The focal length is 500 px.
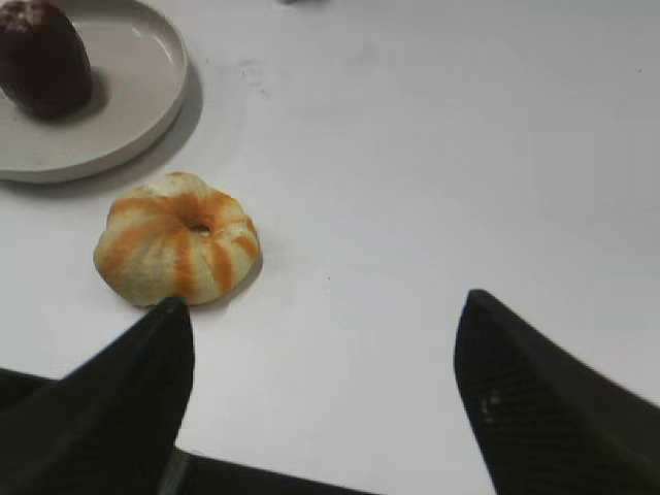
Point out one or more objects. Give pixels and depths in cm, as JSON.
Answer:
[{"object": "plate", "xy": [140, 98], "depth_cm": 44.4}, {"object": "apple", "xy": [42, 61], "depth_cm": 38.4}]

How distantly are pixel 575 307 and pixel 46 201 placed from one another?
39.5cm

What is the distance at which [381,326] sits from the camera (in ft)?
1.11

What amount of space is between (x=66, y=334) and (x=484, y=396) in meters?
0.31

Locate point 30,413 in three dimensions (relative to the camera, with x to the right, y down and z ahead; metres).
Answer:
(-0.044, 0.027, 0.074)

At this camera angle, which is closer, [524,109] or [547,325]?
[547,325]

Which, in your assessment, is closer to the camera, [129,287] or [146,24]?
[129,287]

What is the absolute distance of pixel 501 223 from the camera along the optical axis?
382 mm

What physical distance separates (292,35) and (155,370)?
0.46 meters

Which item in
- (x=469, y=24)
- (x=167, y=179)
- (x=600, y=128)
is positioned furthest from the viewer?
(x=469, y=24)

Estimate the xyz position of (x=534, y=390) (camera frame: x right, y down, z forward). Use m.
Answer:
(0.033, 0.026, 0.083)

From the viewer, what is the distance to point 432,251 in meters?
0.37

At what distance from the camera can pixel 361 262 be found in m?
0.36

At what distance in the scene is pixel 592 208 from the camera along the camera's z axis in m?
0.39

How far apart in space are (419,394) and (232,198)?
0.630 feet

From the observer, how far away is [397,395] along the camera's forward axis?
12.32 inches

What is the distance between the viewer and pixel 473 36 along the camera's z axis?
0.50 metres

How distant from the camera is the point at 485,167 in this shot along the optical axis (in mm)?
411
